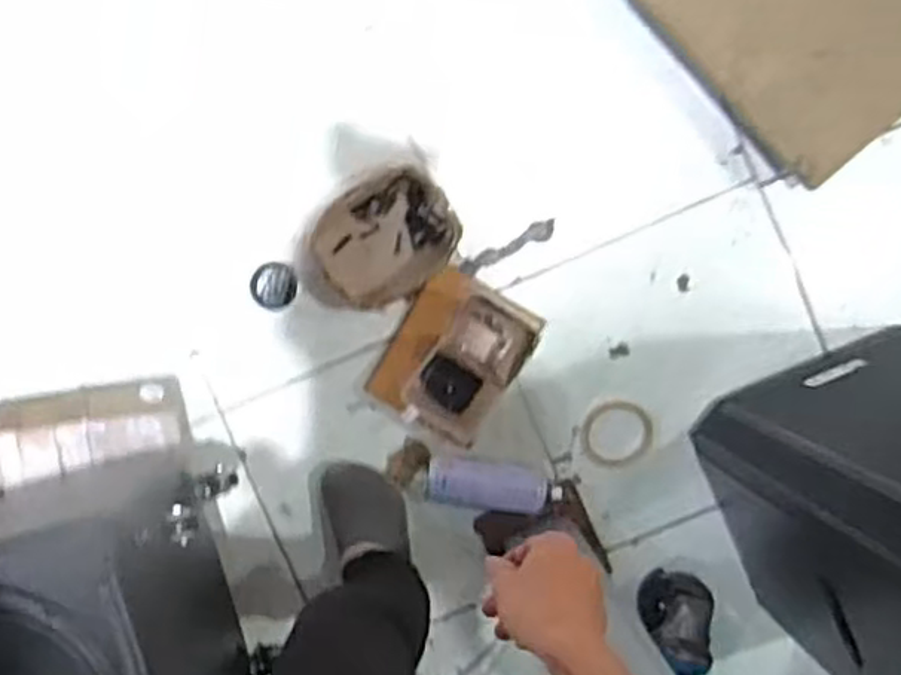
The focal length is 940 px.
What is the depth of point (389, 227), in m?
1.249
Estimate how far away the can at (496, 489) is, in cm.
129.7
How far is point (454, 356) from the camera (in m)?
1.232
